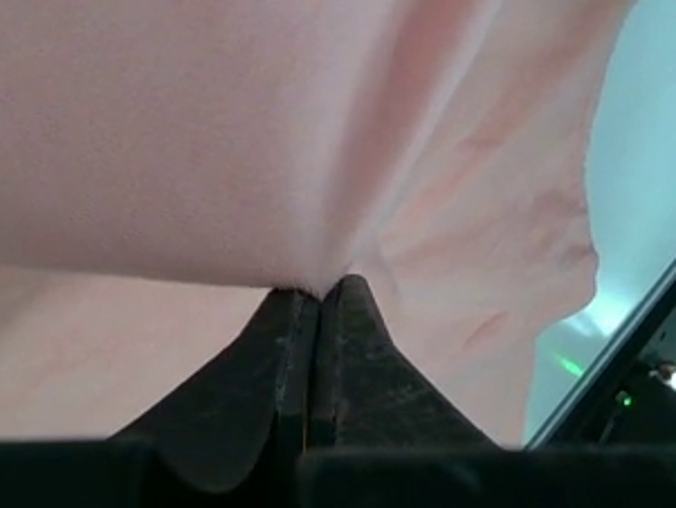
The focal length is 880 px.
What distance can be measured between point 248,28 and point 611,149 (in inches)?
8.94

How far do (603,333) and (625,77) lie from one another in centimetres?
16.8

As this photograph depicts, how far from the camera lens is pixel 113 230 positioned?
0.18 metres

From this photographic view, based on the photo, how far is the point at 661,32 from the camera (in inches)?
13.65

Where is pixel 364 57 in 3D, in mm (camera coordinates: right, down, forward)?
(6, -47, 207)

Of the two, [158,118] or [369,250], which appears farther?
[369,250]

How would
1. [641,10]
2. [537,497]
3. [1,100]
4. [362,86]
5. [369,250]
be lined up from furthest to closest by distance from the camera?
1. [641,10]
2. [369,250]
3. [362,86]
4. [1,100]
5. [537,497]

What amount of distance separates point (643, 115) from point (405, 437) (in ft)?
1.21

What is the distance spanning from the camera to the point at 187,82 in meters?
0.18

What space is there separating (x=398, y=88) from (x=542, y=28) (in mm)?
75

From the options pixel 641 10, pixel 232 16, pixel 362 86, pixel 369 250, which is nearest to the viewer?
pixel 232 16

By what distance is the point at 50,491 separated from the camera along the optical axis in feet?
0.11

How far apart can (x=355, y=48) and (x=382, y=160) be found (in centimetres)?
3.1

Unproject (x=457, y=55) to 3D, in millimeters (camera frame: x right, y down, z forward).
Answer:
(30, -51, 220)

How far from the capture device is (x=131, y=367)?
0.702ft

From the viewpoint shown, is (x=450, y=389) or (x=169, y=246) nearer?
(x=169, y=246)

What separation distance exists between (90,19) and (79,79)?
12mm

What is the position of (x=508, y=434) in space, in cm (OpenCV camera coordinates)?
(8.0, 8.4, 42.0)

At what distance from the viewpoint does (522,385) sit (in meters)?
0.40

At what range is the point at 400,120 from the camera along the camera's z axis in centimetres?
22.0

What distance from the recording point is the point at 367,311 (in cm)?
11.4

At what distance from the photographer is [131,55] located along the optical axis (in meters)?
0.17

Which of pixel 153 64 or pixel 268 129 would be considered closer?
pixel 153 64
